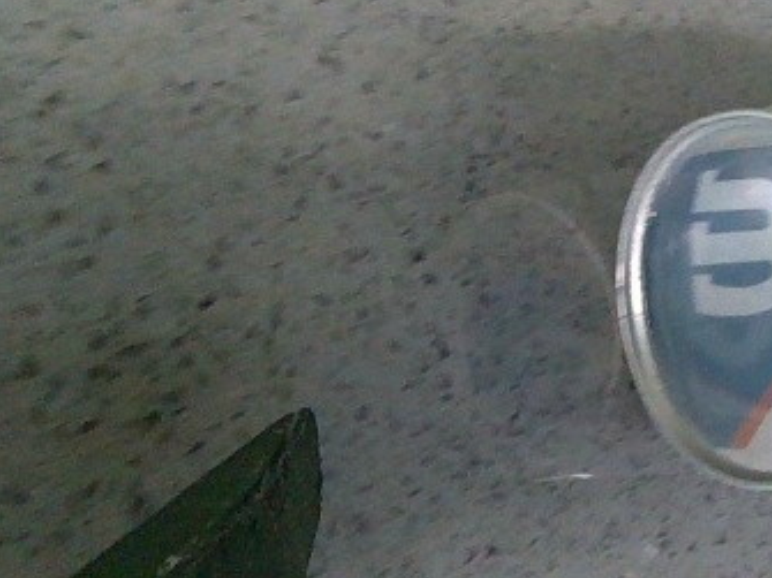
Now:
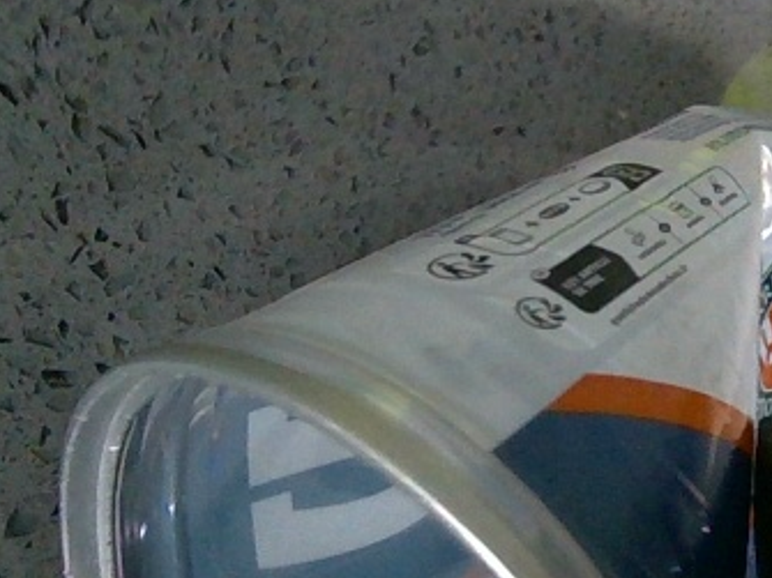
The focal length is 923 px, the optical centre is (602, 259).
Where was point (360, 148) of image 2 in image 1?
hidden
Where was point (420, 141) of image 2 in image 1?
out of view
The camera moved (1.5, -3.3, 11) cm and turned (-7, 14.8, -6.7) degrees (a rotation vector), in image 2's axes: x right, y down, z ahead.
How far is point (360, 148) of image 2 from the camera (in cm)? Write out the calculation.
In image 1: hidden, so can't triangulate
Estimated depth: about 13.9 cm
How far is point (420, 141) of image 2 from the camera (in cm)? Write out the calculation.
In image 1: out of view, so can't triangulate
Estimated depth: about 15.0 cm
